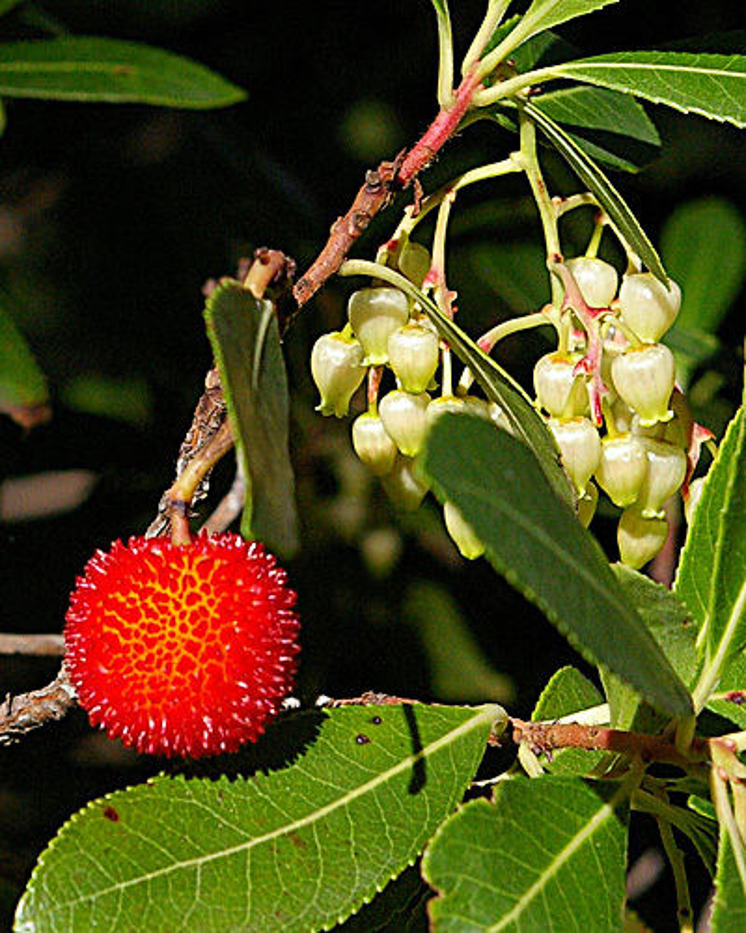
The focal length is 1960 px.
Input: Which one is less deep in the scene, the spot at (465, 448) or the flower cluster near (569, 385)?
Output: The spot at (465, 448).
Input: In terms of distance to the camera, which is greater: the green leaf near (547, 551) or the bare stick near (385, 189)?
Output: The bare stick.
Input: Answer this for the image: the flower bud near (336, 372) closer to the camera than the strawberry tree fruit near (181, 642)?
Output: No.
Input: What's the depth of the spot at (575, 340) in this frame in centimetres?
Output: 20.9 centimeters.
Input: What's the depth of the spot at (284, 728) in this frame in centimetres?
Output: 19.7 centimeters.
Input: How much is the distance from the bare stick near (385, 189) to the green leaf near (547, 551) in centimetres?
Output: 5.4 centimeters.
